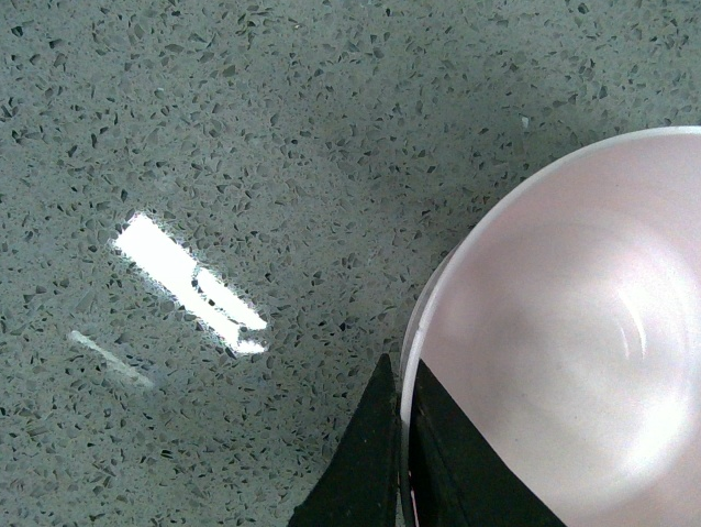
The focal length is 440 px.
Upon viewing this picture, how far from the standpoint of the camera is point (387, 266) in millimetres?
124

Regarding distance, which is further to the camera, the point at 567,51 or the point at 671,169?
the point at 567,51

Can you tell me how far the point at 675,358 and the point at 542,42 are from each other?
102 millimetres

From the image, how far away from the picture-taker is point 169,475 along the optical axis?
12.3 cm

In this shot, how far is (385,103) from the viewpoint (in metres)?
0.12

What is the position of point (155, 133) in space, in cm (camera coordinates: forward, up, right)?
(11.7, 3.5, -5.2)

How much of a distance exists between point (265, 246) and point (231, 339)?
0.03 m

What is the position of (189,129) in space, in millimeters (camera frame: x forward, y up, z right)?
(118, 36, -43)

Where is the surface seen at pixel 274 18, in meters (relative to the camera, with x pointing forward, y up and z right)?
(0.120, 0.067, -0.021)

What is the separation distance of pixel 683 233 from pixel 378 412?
10.1cm

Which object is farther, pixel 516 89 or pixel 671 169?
pixel 516 89

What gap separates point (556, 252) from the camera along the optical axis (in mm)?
125

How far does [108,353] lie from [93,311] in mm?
12

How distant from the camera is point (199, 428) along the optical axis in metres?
0.12

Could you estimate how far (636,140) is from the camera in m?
0.08

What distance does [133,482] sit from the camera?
123 millimetres

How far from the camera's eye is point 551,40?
0.13 metres

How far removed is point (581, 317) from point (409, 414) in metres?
0.08

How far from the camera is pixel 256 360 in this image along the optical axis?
125 mm

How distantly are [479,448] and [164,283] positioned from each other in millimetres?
92
